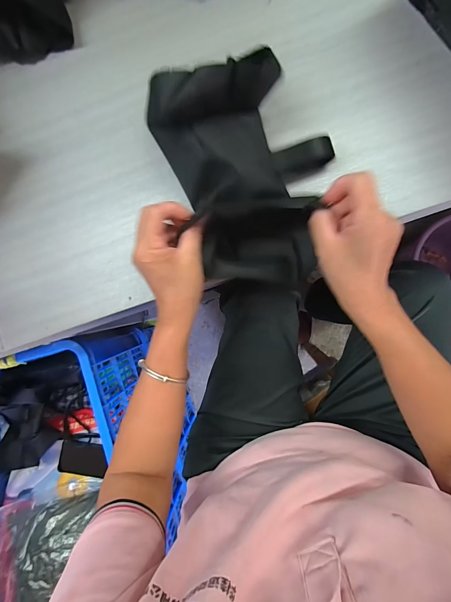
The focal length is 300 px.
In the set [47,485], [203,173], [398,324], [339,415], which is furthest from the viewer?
[47,485]

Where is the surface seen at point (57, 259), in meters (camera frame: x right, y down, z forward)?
(-0.231, -0.057, 0.411)

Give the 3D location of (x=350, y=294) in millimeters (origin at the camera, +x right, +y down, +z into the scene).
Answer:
(124, -7, 301)

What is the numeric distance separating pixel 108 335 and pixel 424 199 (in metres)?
0.62

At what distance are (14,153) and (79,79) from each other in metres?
0.14

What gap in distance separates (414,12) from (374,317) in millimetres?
391

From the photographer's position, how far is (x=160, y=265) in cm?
30.7

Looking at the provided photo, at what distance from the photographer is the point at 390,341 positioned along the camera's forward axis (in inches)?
12.05

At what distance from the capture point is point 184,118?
0.31 metres

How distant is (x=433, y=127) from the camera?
37.1cm

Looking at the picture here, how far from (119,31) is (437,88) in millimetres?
423

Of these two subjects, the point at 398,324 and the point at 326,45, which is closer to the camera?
the point at 398,324

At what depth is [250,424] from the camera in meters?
0.47

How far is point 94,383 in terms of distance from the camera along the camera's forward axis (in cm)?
56.5

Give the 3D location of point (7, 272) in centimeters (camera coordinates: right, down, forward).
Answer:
(-30.6, -4.1, 42.0)

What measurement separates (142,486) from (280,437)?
193mm

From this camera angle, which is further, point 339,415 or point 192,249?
point 339,415

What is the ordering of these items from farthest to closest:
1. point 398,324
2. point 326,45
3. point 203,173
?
1. point 326,45
2. point 203,173
3. point 398,324

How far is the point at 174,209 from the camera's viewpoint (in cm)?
31.0

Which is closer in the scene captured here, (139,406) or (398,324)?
(398,324)

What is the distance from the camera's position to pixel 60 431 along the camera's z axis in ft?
2.37

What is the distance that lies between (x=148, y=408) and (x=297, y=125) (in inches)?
15.36

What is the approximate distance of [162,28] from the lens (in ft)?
1.33
